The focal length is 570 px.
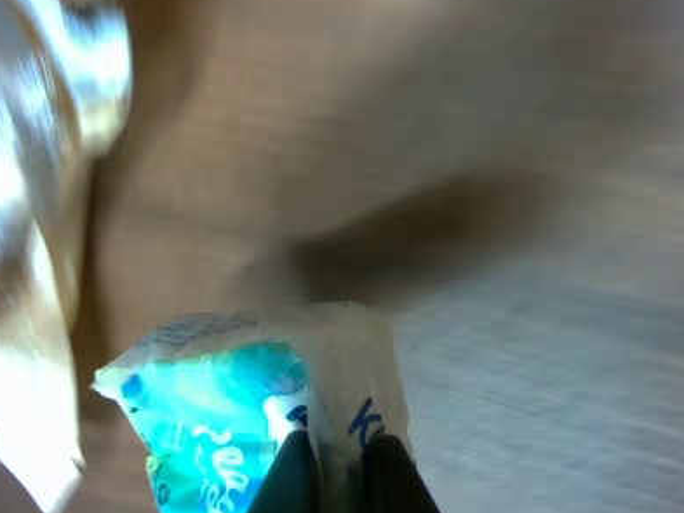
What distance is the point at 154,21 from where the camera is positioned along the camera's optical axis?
159mm

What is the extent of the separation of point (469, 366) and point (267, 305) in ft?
0.213

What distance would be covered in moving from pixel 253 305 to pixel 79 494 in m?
0.155

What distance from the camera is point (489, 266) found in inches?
5.75

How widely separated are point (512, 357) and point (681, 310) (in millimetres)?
43

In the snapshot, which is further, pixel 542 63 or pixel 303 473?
pixel 542 63

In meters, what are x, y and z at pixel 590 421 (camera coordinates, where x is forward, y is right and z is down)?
(0.150, 0.068, 0.045)

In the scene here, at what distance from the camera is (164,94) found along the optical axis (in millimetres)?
166

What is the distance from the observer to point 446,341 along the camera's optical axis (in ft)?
0.521

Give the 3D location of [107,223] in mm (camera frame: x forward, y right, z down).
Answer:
(193, -79, -11)

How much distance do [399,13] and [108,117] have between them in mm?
78

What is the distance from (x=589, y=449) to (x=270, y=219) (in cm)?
11.1

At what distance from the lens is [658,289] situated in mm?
131

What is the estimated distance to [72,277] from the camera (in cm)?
18.6

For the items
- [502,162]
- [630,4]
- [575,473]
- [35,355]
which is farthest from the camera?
[35,355]

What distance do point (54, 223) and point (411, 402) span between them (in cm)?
11.7

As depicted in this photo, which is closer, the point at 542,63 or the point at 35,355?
the point at 542,63

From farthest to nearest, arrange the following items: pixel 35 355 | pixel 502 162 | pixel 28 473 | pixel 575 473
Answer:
pixel 28 473
pixel 35 355
pixel 575 473
pixel 502 162

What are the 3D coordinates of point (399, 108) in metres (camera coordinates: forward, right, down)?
(0.140, 0.014, -0.037)

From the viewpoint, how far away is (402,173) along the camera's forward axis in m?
0.146

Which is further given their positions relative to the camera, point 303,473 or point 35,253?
point 35,253

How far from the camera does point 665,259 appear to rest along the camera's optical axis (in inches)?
5.06

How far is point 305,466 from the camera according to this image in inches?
3.13
